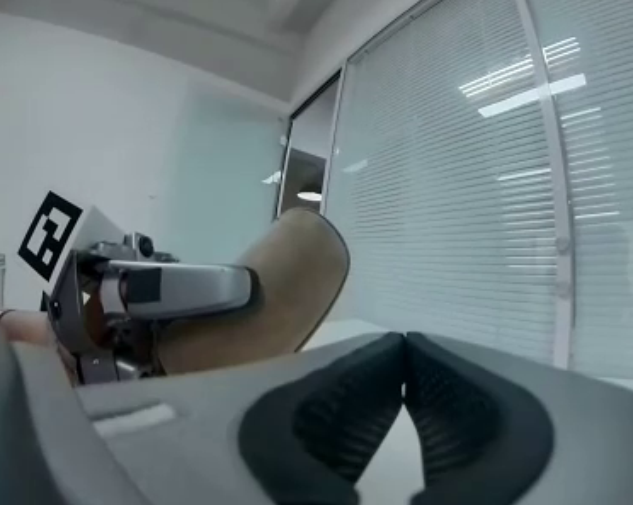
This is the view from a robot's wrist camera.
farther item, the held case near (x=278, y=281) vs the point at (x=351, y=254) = the point at (x=351, y=254)
